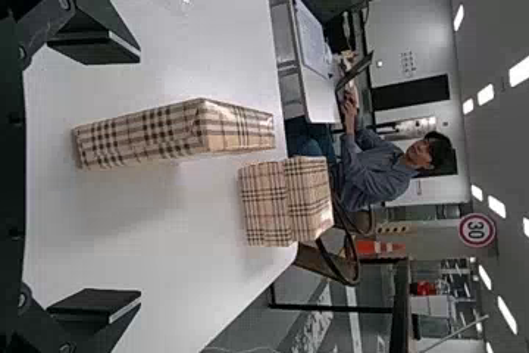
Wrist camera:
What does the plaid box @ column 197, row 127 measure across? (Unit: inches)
Around 1.2 inches, I'd say.
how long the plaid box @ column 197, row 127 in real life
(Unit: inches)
I make the plaid box @ column 197, row 127 about 5.5 inches.
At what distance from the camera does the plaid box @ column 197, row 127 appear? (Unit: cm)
The depth is 17.7 centimeters.
